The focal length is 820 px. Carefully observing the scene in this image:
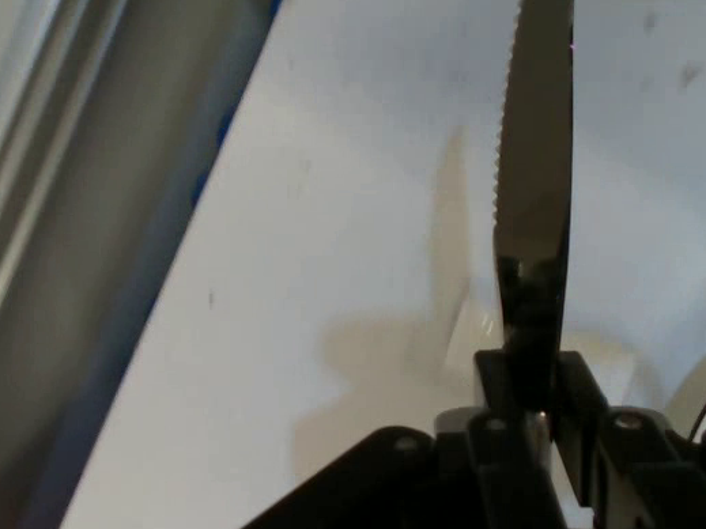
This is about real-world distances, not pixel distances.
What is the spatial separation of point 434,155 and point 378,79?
4.5 centimetres

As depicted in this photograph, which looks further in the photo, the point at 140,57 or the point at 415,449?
the point at 140,57

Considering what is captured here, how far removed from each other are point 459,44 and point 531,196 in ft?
0.729

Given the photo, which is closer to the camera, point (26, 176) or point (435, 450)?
point (435, 450)

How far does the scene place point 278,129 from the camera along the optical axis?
1.267ft

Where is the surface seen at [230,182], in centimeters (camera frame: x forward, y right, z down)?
(39.2, -5.8, -3.9)

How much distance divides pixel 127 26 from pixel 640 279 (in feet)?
0.821

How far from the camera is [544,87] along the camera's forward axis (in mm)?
149

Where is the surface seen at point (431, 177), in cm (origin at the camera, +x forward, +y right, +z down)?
(36.2, 3.5, -3.9)

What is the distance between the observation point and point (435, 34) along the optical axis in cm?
36.5

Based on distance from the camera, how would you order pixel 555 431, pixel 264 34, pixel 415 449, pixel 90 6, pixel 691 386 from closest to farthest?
1. pixel 415 449
2. pixel 555 431
3. pixel 691 386
4. pixel 90 6
5. pixel 264 34

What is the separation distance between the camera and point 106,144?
388mm

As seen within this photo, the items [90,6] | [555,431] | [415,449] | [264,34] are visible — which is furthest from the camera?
[264,34]

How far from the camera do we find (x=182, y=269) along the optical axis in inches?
15.64

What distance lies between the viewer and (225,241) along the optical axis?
15.40 inches

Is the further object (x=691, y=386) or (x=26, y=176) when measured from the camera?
(x=26, y=176)

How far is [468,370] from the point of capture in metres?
0.350

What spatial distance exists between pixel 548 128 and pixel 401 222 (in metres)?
0.215

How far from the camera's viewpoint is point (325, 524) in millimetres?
113

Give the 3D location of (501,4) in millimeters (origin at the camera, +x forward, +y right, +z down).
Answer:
(356, 64, -113)

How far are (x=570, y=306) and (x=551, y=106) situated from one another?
8.01 inches

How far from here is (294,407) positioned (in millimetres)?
375

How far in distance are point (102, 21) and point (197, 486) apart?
213mm
